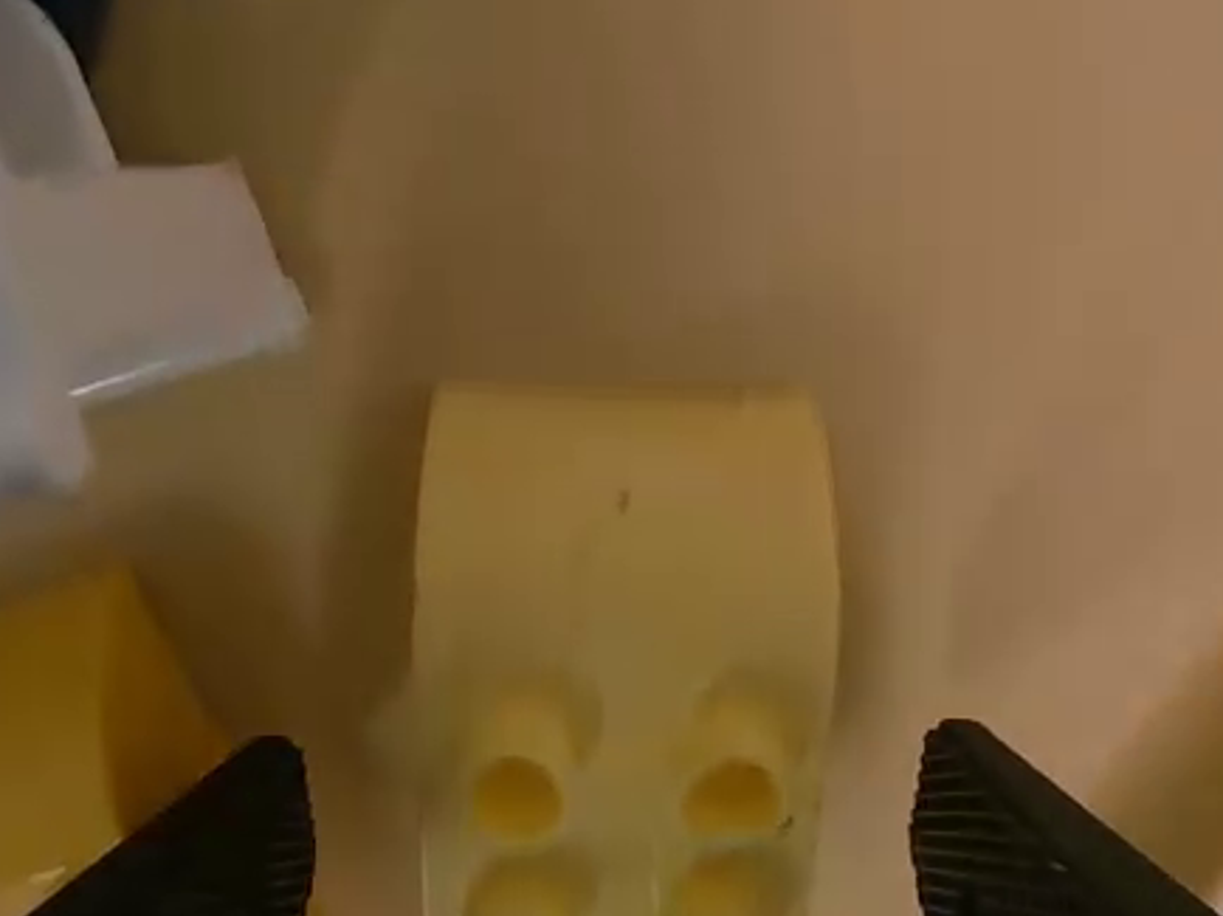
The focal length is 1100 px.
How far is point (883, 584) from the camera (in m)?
0.103
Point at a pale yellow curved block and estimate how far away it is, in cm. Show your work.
Pixel: (626, 663)
Opposite edges: (405, 695), (833, 704)
Size in the image = sqrt((833 - 405)^2 + (704 - 695)^2) = 428 px
Physical size ≈ 3.3 cm
Distance = focal length * physical size / size in the image = 1100 * 3.3 / 428 = 8.5 cm
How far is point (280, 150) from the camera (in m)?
0.089
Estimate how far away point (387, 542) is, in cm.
10.1
